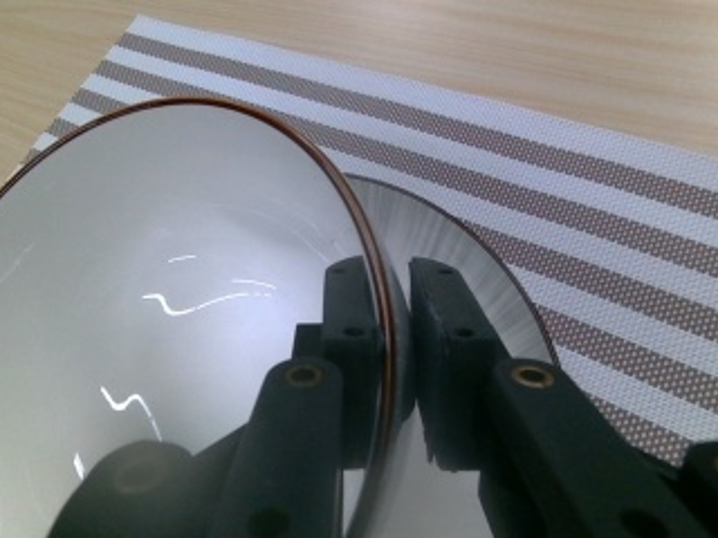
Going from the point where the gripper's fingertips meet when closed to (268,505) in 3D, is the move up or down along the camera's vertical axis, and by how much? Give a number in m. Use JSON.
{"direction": "down", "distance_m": 0.017}

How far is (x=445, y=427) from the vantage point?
0.079 m

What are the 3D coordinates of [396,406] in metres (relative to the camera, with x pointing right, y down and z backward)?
(0.006, 0.023, -0.080)

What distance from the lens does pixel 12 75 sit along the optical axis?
29.8 cm

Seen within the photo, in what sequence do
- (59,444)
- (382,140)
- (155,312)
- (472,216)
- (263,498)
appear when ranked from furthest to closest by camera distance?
(382,140) > (472,216) > (155,312) > (59,444) > (263,498)

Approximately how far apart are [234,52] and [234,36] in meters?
0.012

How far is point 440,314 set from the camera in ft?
0.272

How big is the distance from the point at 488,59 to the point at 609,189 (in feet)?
0.281

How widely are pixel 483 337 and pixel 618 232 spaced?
138mm

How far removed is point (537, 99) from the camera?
216 millimetres

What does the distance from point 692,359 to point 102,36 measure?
34.7 centimetres

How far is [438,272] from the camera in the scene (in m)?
0.103

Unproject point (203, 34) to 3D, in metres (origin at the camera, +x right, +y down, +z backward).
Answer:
(-0.090, -0.135, -0.277)

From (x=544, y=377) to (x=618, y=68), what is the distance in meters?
0.199

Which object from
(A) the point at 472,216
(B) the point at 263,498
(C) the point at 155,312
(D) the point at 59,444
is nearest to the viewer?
(B) the point at 263,498

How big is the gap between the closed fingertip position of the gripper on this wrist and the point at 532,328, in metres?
0.059

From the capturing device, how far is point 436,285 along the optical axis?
0.309ft

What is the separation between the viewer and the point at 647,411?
161 millimetres

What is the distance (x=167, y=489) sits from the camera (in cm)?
5.3

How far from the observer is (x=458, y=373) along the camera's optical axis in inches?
3.00

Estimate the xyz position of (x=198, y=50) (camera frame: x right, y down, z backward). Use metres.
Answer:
(-0.091, -0.124, -0.272)

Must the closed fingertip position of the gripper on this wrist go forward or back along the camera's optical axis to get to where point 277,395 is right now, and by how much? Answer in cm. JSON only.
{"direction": "back", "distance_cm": 4.8}

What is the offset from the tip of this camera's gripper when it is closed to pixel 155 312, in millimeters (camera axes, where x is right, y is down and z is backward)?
(-80, 10, -65)

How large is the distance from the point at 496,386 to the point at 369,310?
0.026m

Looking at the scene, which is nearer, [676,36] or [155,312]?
[155,312]

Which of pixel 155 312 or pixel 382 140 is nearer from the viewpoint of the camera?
pixel 155 312

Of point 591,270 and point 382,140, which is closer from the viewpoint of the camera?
point 591,270
